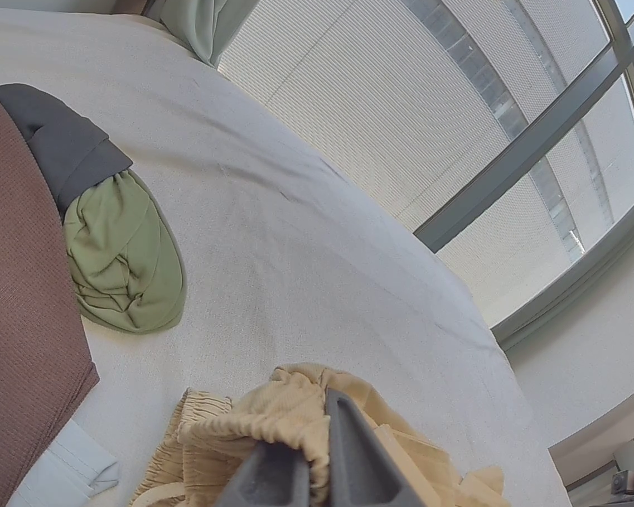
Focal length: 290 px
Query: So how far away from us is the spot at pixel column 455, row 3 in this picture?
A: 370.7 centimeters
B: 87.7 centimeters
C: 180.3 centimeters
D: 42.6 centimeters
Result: B
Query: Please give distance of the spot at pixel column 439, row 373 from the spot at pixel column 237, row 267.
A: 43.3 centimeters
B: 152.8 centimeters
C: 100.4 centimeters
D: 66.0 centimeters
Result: A
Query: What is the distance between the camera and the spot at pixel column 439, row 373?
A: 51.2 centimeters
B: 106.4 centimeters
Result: A
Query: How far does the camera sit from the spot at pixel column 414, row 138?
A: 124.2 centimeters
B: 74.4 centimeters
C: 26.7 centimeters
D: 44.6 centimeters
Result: A
